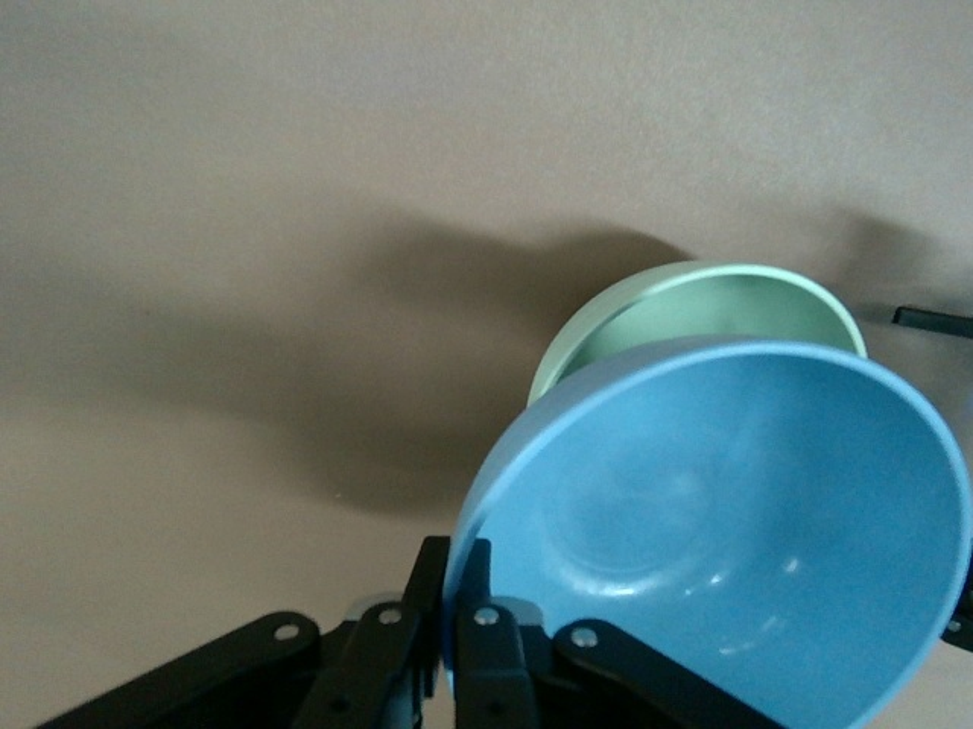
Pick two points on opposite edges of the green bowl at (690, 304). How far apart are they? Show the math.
Physical size ≈ 9.3 cm
Edges: (554, 340), (837, 299)
Size in the image = √((837 − 554)² + (340 − 299)²) = 286 px
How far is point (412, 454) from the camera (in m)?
0.266
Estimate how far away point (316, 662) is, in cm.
11.0
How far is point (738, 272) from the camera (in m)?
0.185
